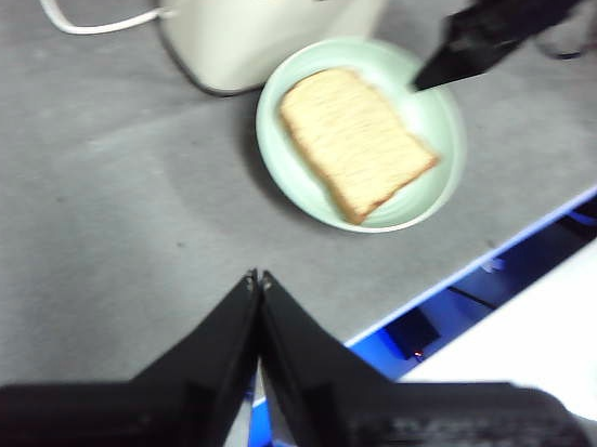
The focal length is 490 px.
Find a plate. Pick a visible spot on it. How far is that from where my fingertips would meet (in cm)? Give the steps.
Where the fingertips would meet: pixel (257, 286), depth ≈ 13.3 cm
Plate: pixel (429, 114), depth ≈ 53.6 cm
Forward = object depth − fingertip depth = 53.6 − 13.3 = 40.3 cm
Right of the fingertips ≈ 18.6 cm
Down from the fingertips ≈ -10.7 cm
Straight-line distance = √(forward² + right² + down²) = √(40.3² + 18.6² + (-10.7)²) = 45.7 cm
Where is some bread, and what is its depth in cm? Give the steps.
Location: (345, 128)
Edges: (305, 78), (395, 191)
Size in pixels = √((395 − 305)² + (191 − 78)²) = 144 px
Real size ≈ 15.8 cm
Depth = focal length × real size ÷ size in pixels = 490 × 15.8 ÷ 144 = 53.8 cm
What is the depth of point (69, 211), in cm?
46.8
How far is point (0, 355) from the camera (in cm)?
39.4
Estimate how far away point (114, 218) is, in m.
0.471
